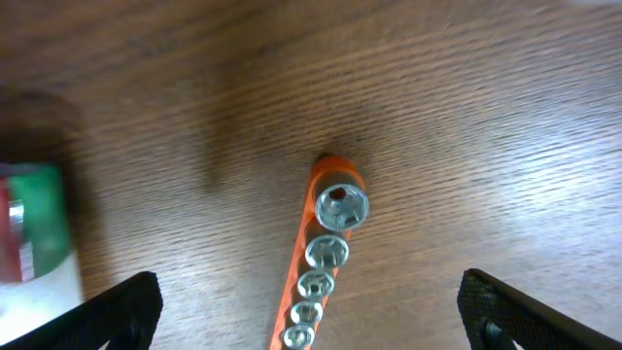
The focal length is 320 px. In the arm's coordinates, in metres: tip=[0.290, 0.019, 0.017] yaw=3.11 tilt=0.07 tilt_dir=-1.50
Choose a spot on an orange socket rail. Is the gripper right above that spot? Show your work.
Orange socket rail: pixel (333, 163)
Where the gripper would land: (309, 266)
Gap right in the picture ≈ 0.007 m
Gap up in the picture ≈ 0.031 m
Picture right, in the arm's axes = (cos(yaw), sin(yaw)) = (cos(3.11), sin(3.11)) = (-1.000, 0.032)
Picture up, in the arm's axes = (-sin(yaw), cos(yaw)) = (-0.032, -1.000)
Move = gap right × picture right + gap up × picture up = 0.007 × (-1.000, 0.032) + 0.031 × (-0.032, -1.000) = (-0.008, -0.031) m
Goal = tip + move = (0.290, 0.019) + (-0.008, -0.031) = (0.282, -0.012) m
Length of the move = √((-0.008)² + (-0.031)²) = 0.032 m
Lined up (within 0.02 m)? 0.032 ≥ 0.02, so no
